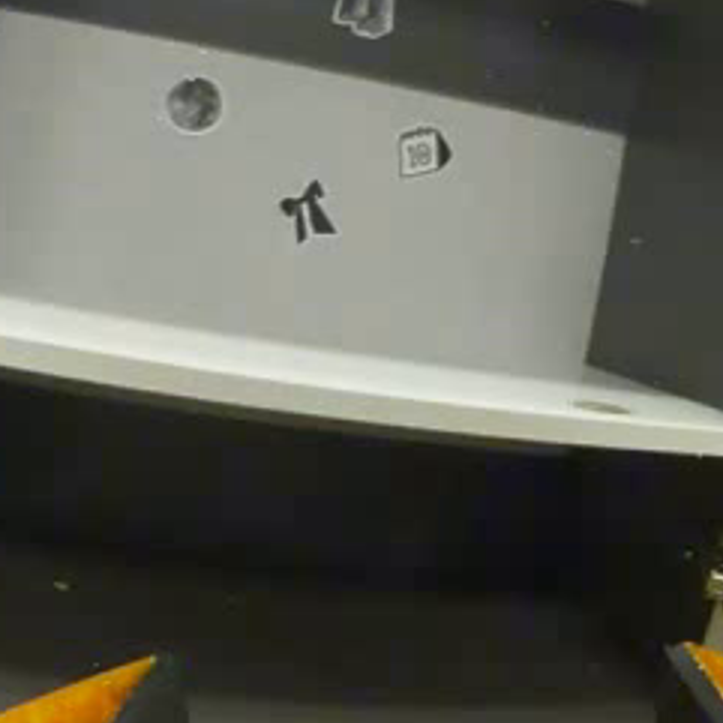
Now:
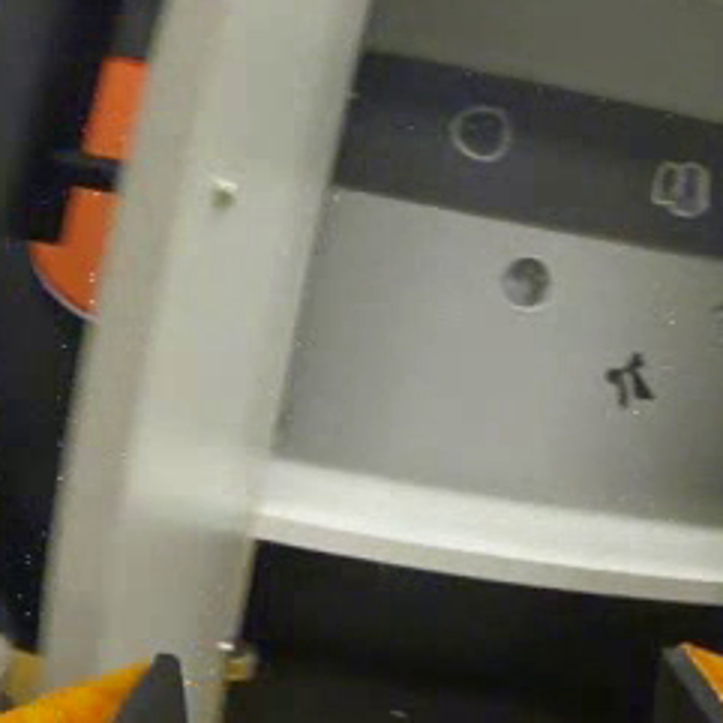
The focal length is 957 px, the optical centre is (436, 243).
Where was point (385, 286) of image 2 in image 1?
[37, 107]
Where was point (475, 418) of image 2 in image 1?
[138, 252]
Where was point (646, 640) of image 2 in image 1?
[339, 501]
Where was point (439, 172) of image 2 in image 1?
out of view
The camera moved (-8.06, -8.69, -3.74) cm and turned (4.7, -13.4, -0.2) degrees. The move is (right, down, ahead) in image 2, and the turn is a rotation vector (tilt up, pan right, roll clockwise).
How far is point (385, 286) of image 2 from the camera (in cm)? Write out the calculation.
Match in image 1: (37, 107)
Lens distortion: too large to triangulate
Estimated depth ≈ 69.7 cm
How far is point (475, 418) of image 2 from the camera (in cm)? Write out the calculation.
Match in image 1: (138, 252)
Lens distortion: too large to triangulate
Estimated depth ≈ 69.6 cm
